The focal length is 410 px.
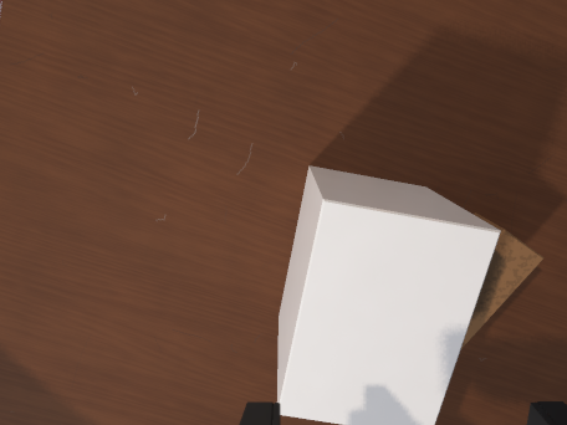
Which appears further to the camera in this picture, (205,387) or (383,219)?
(205,387)

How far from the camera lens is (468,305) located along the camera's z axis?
17.3 centimetres

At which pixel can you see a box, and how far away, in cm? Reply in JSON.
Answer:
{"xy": [377, 302], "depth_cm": 17.3}

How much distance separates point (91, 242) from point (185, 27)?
0.143 meters

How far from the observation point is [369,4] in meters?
0.227

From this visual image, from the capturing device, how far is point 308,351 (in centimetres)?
17.9

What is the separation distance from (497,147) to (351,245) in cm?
13.9

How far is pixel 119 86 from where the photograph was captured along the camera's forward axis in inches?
9.36

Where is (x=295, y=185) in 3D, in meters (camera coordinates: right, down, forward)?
(0.007, -0.016, 0.253)

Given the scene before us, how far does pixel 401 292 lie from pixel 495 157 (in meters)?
0.128

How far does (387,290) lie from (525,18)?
175mm

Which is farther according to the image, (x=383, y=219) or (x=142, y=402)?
(x=142, y=402)

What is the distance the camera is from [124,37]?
0.231m

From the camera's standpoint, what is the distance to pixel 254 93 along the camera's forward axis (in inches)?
9.41

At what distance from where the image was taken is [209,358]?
0.283 m

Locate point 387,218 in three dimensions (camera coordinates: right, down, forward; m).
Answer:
(0.041, 0.002, 0.163)

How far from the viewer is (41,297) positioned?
271 millimetres
